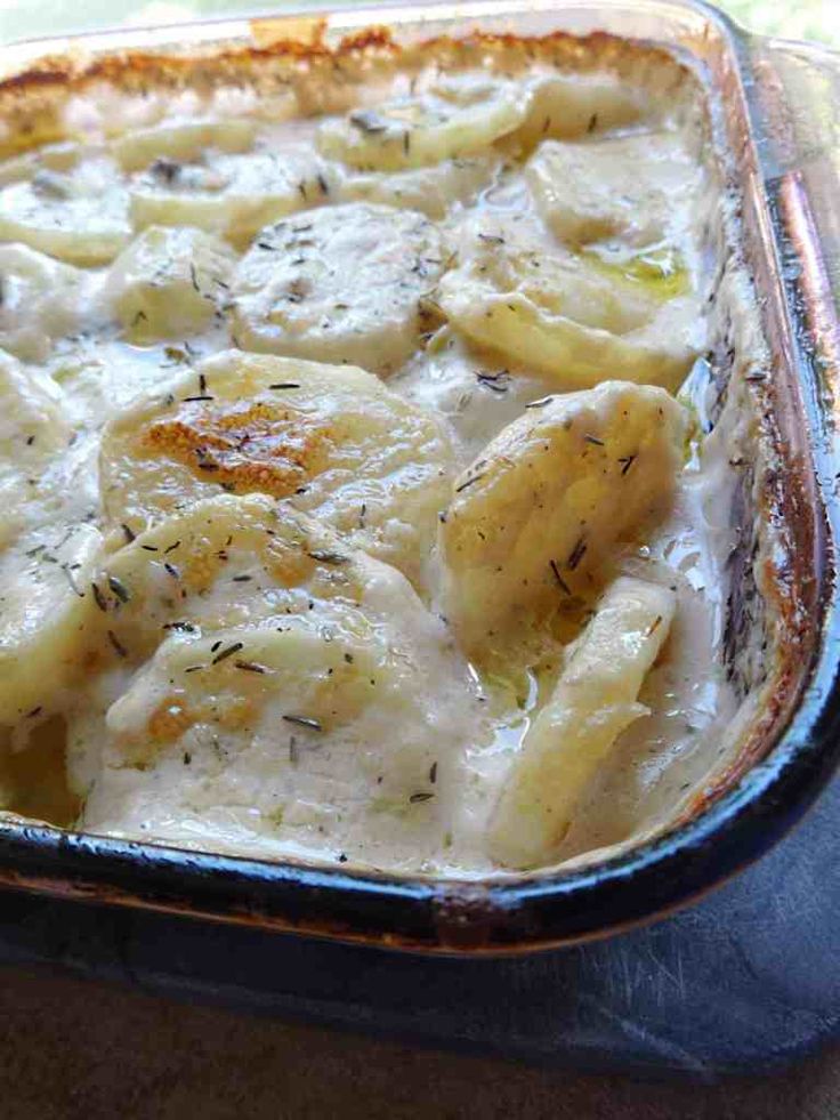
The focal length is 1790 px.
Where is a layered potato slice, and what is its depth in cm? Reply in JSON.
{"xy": [269, 690], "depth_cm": 28.2}
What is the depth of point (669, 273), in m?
0.37
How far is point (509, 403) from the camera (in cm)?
33.9
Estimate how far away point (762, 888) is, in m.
0.28
